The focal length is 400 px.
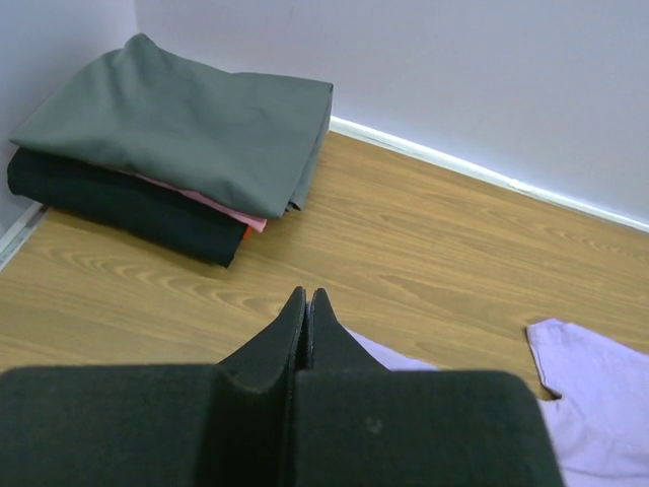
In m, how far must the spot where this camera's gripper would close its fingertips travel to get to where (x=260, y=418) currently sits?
0.10

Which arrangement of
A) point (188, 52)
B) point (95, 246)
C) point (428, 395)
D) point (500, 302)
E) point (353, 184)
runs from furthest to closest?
point (188, 52)
point (353, 184)
point (500, 302)
point (95, 246)
point (428, 395)

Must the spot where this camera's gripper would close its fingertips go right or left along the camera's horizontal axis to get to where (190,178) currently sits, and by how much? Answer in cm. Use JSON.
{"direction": "left", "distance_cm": 11.8}

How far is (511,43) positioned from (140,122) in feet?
1.48

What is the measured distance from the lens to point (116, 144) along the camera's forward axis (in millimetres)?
350

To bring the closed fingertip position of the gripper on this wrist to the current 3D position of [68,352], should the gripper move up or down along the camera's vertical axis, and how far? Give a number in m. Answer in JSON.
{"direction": "down", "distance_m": 0.071}

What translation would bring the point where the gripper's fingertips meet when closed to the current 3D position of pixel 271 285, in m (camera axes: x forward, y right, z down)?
(0.273, -0.053, 0.021)

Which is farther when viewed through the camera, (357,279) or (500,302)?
(500,302)

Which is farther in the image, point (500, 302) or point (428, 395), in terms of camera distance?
point (500, 302)

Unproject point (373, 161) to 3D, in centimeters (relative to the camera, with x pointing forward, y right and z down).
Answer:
(58.1, 6.8, -12.6)

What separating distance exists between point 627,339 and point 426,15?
48.4 cm

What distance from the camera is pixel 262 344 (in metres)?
0.09

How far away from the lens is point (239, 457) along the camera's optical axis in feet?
0.16

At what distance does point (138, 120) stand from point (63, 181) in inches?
3.69

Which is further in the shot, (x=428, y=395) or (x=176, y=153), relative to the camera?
(x=176, y=153)

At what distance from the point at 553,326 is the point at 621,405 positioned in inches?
4.16

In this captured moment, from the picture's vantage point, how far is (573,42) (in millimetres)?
483

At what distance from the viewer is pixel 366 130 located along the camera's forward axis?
622 mm

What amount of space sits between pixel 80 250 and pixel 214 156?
167 mm

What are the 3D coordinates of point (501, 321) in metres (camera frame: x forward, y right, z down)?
(0.470, 0.207, 0.087)

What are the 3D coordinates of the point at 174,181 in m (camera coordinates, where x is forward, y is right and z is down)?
(0.361, -0.139, -0.061)

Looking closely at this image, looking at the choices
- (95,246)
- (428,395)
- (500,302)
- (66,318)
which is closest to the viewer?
(428,395)

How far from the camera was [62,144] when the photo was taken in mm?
349

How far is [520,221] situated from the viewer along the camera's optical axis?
22.98 inches

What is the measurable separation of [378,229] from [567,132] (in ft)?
1.07

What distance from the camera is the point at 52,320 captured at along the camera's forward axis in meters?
0.35

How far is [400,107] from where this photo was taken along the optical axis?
59.4cm
